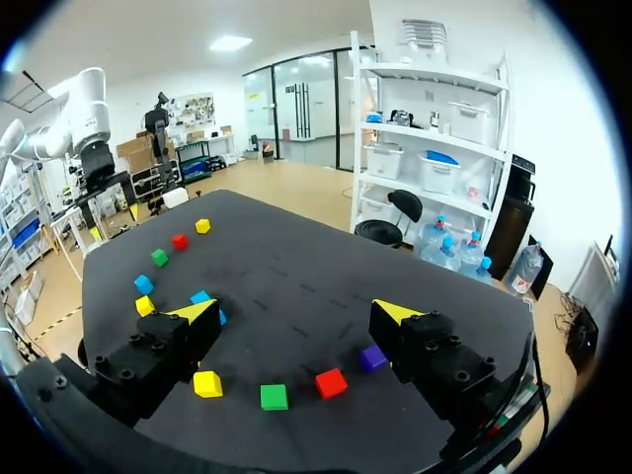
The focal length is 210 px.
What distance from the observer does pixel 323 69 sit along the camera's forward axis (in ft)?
9.192

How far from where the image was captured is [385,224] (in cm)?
129.0

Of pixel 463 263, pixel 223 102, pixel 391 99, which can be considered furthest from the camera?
pixel 223 102

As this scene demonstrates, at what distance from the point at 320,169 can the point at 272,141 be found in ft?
4.702

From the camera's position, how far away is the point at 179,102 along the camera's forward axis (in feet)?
10.232

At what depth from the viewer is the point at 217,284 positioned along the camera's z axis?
0.387 metres

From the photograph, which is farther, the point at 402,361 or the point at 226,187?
the point at 226,187

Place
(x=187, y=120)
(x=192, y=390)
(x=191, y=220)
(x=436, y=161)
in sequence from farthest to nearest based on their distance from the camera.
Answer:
1. (x=187, y=120)
2. (x=436, y=161)
3. (x=191, y=220)
4. (x=192, y=390)

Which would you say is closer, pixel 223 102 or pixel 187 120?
pixel 187 120

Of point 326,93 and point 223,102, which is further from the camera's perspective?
point 223,102

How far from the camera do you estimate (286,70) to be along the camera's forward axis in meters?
3.219

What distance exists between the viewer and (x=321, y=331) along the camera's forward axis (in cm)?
29.7

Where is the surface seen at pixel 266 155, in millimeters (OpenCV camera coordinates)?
(-728, -1544, 4140)

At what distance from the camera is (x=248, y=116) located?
436.2cm

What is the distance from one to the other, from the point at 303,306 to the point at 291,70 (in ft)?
13.997

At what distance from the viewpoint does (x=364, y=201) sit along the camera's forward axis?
165.1cm

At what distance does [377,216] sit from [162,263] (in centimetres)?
153.1

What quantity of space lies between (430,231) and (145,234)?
1.471m

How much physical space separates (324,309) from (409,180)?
143.1cm

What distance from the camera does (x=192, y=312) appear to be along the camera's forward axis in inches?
3.36

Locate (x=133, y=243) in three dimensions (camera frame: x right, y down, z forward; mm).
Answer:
(-550, 47, 525)

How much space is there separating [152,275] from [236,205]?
383mm

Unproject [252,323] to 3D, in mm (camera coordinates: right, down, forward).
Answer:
(-80, 155, 312)
